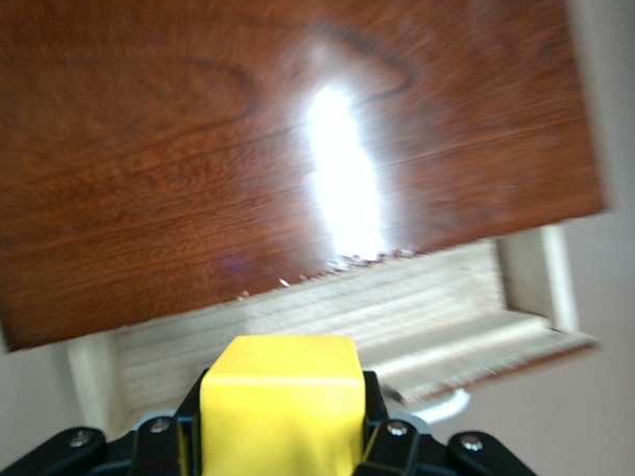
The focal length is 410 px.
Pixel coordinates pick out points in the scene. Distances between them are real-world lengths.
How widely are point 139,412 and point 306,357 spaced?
7.45 inches

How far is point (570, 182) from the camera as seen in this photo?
237mm

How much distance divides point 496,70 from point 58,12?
0.23 m

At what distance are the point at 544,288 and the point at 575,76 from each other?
0.14 m

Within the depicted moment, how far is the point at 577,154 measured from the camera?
0.24 metres

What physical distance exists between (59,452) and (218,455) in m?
0.04

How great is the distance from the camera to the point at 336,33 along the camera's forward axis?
21.4 centimetres

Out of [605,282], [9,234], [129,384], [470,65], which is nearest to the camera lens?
[9,234]

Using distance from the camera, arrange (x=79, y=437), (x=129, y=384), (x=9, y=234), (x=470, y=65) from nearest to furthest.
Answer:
(x=79, y=437) → (x=9, y=234) → (x=470, y=65) → (x=129, y=384)

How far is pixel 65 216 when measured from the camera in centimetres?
19.2

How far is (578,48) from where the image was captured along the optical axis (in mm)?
238

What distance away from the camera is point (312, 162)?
212 millimetres

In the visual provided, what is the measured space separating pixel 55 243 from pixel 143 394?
0.442 feet

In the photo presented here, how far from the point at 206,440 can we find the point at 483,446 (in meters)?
0.08

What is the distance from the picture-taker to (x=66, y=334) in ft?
0.62

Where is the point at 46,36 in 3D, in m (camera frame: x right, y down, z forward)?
(-0.127, -0.095, 0.191)

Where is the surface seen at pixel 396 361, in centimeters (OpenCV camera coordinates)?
(5.3, 8.3, 27.0)

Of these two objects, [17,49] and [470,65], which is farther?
[470,65]

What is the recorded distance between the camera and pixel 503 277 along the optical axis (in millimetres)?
325

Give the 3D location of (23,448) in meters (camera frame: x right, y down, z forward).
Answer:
(-0.204, 0.146, 0.278)

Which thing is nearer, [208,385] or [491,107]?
[208,385]

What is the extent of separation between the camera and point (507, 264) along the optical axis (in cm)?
32.0

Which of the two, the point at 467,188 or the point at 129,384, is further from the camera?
the point at 129,384
